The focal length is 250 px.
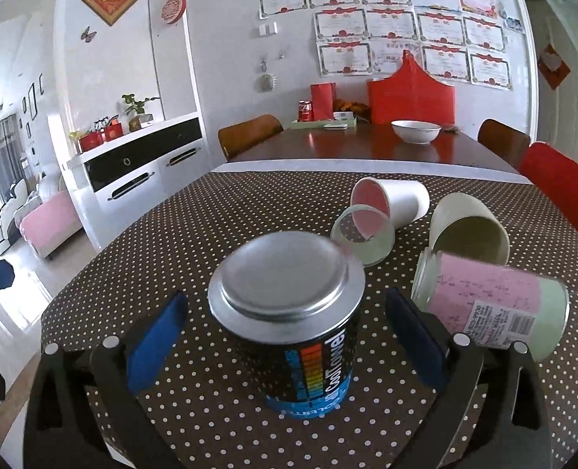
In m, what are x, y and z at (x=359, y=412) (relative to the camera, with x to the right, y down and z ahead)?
(0.046, 0.116, 0.122)

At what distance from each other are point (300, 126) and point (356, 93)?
39.9cm

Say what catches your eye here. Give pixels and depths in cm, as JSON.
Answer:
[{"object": "black cup", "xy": [297, 325], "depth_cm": 7.1}, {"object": "dotted tablecloth", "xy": [190, 222], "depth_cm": 37.7}, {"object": "white bowl", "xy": [416, 131], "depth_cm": 60.5}]

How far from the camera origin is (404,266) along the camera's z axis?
23.1 centimetres

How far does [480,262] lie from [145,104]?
1890 millimetres

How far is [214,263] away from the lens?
0.279 metres

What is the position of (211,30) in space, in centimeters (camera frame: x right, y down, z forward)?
(-48.1, -127.4, 106.8)

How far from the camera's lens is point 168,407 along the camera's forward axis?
0.438ft

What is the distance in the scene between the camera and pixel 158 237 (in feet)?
1.141

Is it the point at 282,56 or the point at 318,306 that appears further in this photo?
the point at 282,56

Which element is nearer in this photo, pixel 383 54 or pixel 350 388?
pixel 350 388

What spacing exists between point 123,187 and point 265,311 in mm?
1218

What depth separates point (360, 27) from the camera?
2.831 ft

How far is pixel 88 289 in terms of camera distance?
25.3 centimetres

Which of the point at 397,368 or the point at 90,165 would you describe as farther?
the point at 90,165

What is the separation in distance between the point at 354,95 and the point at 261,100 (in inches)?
20.93

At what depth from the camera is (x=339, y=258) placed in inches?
3.33

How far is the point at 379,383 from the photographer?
0.138m
